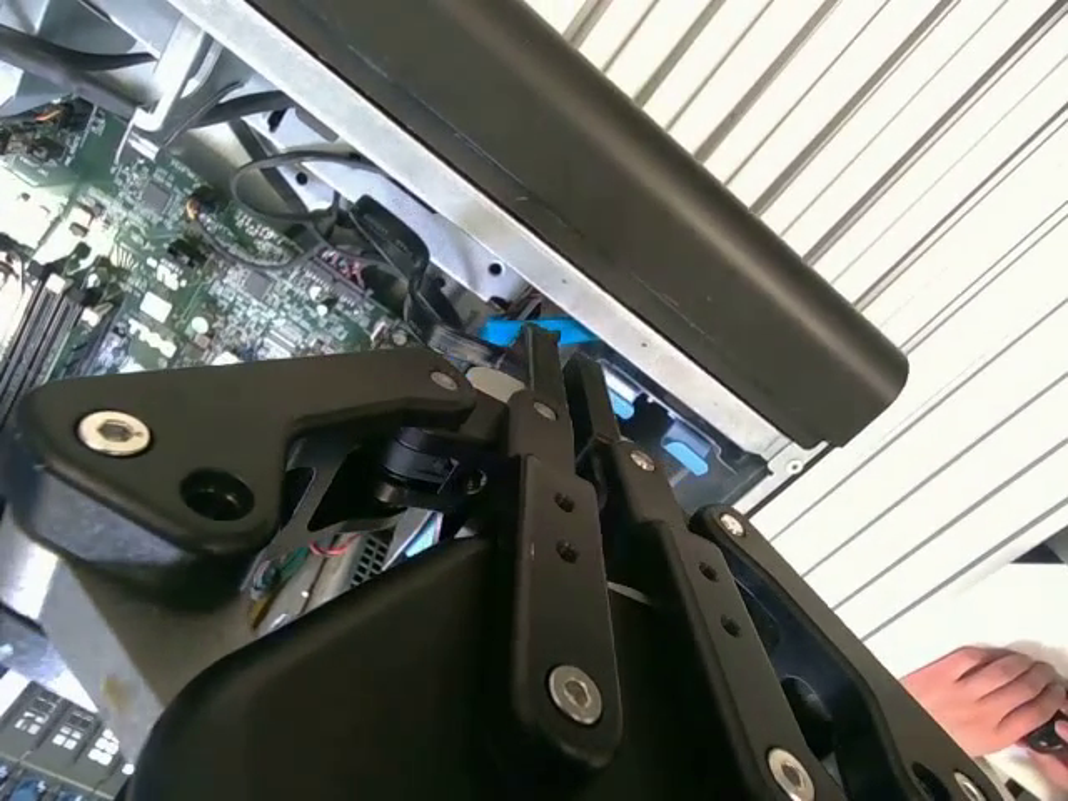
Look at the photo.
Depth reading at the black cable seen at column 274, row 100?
207 millimetres
